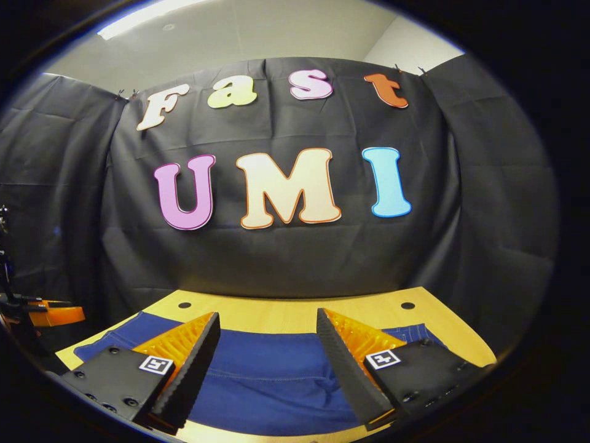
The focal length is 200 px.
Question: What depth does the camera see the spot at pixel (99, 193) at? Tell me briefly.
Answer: The camera sees the spot at pixel (99, 193) at a depth of 668 millimeters.

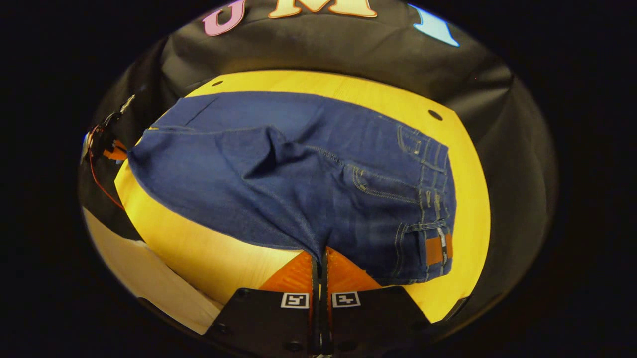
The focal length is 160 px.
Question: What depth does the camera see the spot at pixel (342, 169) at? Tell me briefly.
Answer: The camera sees the spot at pixel (342, 169) at a depth of 226 millimeters.

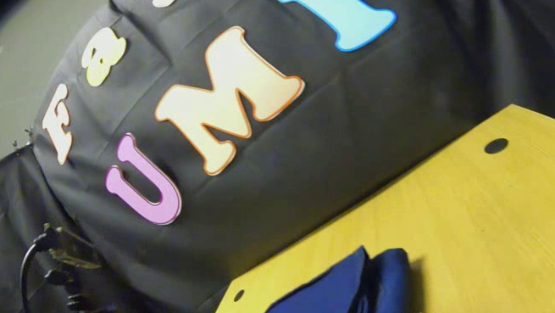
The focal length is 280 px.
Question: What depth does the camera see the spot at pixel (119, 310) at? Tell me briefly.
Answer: The camera sees the spot at pixel (119, 310) at a depth of 801 millimeters.

